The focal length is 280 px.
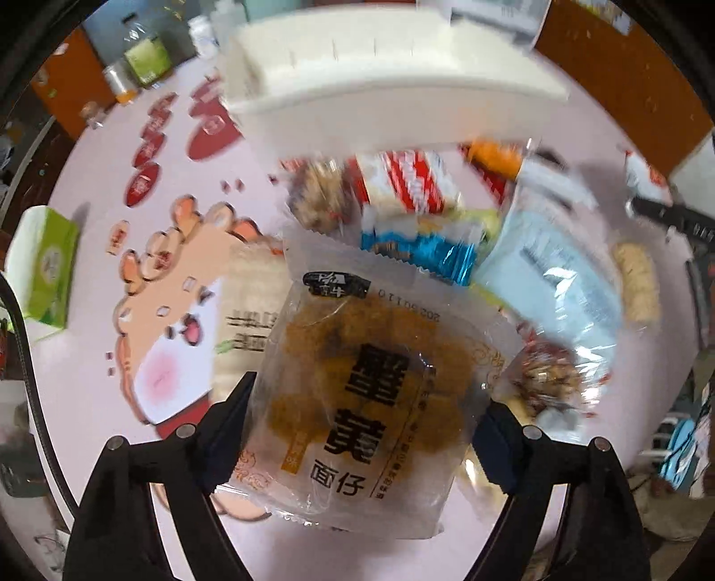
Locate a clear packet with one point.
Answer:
(358,402)

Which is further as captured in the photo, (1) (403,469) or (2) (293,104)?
(2) (293,104)

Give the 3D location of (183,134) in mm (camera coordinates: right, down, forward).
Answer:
(-212, -207, 242)

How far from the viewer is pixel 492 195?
20.9 cm

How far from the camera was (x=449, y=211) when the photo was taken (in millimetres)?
189

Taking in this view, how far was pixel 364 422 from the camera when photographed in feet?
0.269

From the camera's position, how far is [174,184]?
0.219 meters

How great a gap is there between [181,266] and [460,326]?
0.696 feet

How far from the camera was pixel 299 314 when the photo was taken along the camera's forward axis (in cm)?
9.9

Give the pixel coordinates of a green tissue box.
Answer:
[45,264]

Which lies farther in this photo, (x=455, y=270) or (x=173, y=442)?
(x=455, y=270)

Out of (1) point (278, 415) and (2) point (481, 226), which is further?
(2) point (481, 226)

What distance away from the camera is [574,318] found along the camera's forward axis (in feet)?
0.488

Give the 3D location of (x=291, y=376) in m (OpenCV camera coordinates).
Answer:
(-0.022, 0.025, 0.089)

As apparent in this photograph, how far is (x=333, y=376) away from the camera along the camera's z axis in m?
0.087

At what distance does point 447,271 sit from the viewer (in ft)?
0.505

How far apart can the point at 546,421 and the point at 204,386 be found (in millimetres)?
237

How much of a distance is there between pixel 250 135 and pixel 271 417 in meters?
0.173

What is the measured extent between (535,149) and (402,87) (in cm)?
20.0
